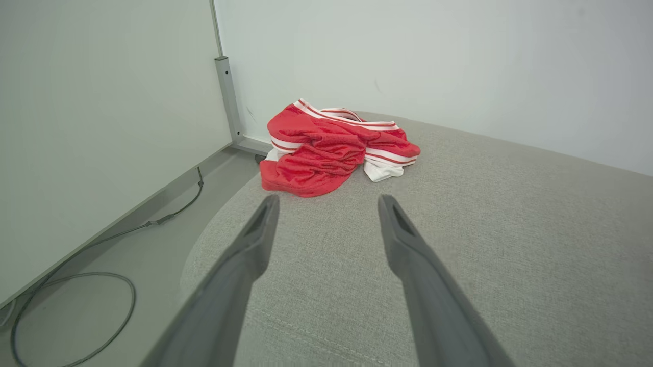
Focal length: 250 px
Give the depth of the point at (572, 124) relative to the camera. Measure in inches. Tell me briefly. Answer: The point at (572, 124) is at a depth of 22.2 in.
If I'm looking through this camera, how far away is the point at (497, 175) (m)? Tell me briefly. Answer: The distance between the lens and the point at (497, 175) is 0.364 m.
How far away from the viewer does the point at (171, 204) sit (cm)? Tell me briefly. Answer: In this image, the depth of the point at (171, 204) is roughly 78.9 cm.
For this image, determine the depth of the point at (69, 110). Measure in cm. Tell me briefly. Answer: The point at (69, 110) has a depth from the camera of 49.7 cm.
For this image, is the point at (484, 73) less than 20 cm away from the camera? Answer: Nope.
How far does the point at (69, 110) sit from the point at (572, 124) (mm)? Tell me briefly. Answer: The distance of the point at (572, 124) from the point at (69, 110) is about 1120 mm.
